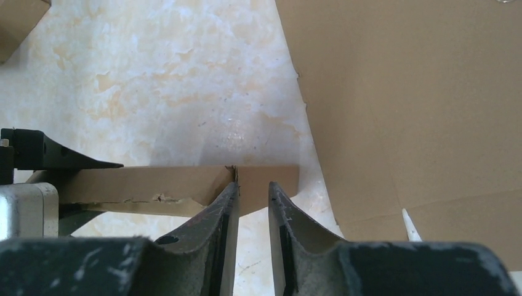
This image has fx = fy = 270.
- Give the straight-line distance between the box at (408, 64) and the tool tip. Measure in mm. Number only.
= 187
